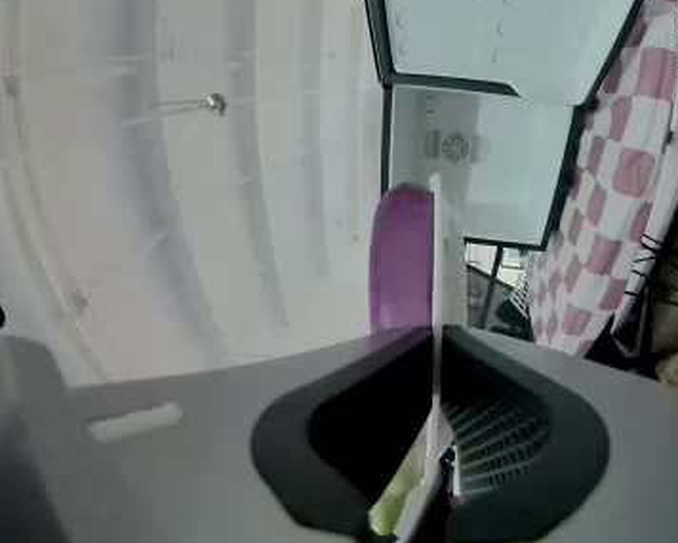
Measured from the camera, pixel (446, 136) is 77 centimetres away.
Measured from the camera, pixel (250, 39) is 288 centimetres away.
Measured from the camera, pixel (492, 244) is 72 centimetres away.
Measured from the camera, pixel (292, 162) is 386 centimetres away.
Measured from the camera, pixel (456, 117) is 72 centimetres away.
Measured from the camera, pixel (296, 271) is 466 centimetres away.
